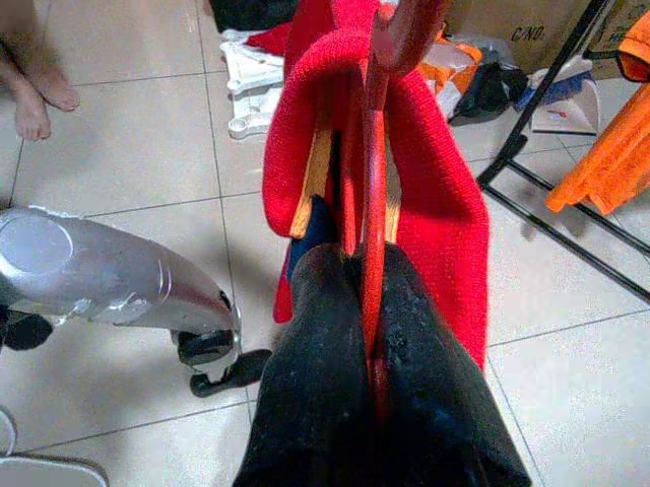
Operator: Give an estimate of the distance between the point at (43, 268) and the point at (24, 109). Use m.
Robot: about 1.182 m
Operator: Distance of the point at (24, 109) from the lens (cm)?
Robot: about 121.4 cm
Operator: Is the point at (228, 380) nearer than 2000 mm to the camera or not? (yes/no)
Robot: yes
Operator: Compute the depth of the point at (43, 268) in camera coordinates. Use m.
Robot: about 0.327 m
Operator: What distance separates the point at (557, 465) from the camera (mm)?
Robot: about 804 mm
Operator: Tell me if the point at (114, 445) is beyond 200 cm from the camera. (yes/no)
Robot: no
